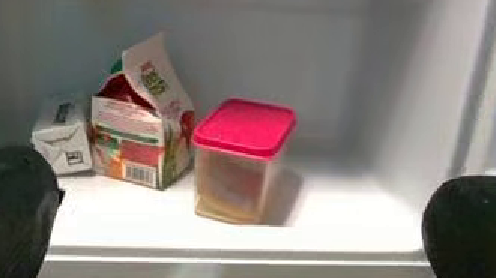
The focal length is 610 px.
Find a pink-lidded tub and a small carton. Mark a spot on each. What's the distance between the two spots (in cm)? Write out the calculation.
Pink-lidded tub: at (241, 160), depth ≈ 43.7 cm
Small carton: at (140, 132), depth ≈ 47.9 cm
Difference in the image plane ≈ 7.8 cm
Depth difference = 47.9 − 43.7 = 4.2 cm
Straight-line distance = √(difference in the image plane² + depth difference²) = √(7.8² + 4.2²) = 8.9 cm
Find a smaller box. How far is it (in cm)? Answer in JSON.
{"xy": [63, 135], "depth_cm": 48.9}
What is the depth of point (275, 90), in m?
0.559
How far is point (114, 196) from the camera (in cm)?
48.0
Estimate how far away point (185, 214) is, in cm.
46.4
